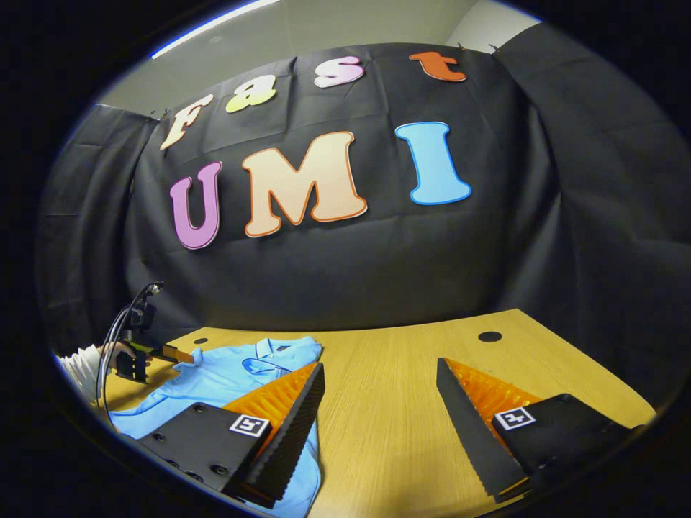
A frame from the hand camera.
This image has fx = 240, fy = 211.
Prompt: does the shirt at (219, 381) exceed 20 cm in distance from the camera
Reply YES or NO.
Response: YES

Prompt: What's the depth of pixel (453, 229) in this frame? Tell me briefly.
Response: I'd say 53.5 cm.

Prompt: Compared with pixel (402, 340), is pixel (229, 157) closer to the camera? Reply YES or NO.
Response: NO

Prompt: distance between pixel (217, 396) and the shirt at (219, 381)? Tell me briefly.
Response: That's roughly 6.8 cm.

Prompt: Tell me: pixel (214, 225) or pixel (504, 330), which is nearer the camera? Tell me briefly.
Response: Pixel (504, 330), by the look of it.

